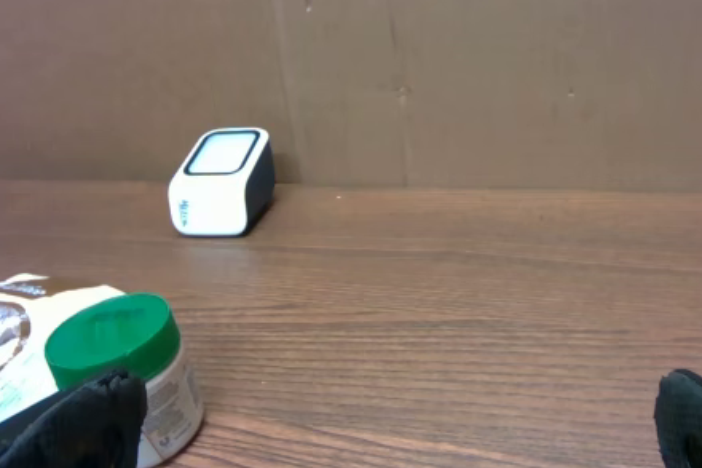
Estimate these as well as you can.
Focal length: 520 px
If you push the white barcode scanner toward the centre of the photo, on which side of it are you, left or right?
left
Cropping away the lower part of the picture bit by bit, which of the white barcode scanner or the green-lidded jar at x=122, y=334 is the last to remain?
the white barcode scanner
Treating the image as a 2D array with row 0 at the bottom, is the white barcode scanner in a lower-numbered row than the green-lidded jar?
no
